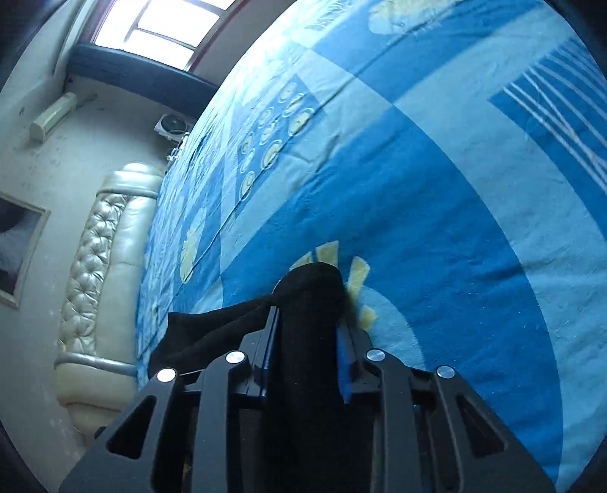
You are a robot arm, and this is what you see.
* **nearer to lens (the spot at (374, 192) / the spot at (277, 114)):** the spot at (374, 192)
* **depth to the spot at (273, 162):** 203 mm
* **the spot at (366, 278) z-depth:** 111 mm
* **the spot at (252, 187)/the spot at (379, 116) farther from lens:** the spot at (252, 187)
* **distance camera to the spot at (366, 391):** 63 mm
